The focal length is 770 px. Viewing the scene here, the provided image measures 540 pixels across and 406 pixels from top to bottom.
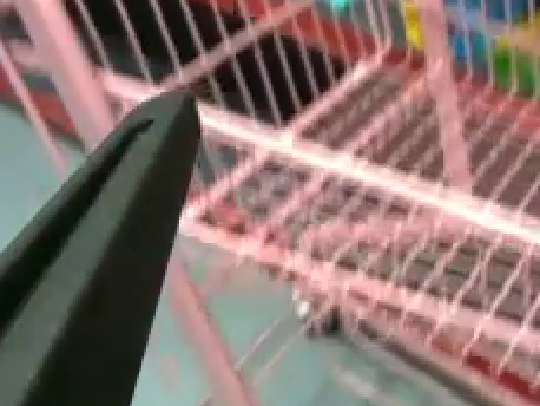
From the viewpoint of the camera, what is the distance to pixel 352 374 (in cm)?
117.2

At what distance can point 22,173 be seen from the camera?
170.9 centimetres

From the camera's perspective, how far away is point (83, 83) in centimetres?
46.2

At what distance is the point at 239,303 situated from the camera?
130.1 centimetres

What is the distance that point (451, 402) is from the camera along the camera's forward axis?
1.11 m

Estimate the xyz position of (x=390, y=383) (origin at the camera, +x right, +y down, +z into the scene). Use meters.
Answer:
(0.184, 0.272, 1.152)

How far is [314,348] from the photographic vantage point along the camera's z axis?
1227 millimetres

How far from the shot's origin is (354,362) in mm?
1183

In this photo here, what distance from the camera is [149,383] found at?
1220 mm

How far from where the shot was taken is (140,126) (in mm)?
124

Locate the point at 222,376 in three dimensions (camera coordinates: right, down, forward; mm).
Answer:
(-31, 131, 610)
